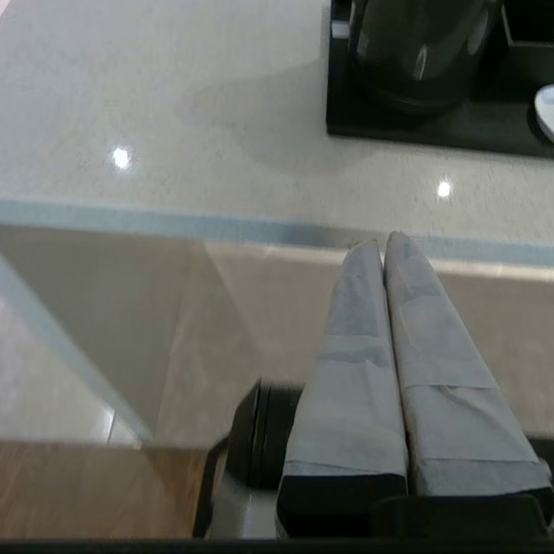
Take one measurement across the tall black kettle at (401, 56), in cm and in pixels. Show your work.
Real size ≈ 12.7 cm
Edges: (349, 56), (480, 56)
Size in pixels = 480 - 349 = 131 px
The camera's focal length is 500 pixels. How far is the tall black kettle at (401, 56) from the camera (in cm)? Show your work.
Distance = focal length * real size / size in pixels = 500 * 12.7 / 131 = 48.5 cm
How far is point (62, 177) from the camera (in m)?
0.447
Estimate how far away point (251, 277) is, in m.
1.427
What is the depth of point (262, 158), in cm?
48.6
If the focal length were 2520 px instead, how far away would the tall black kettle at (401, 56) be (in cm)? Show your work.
Distance = focal length * real size / size in pixels = 2520 * 12.7 / 131 = 244.3 cm
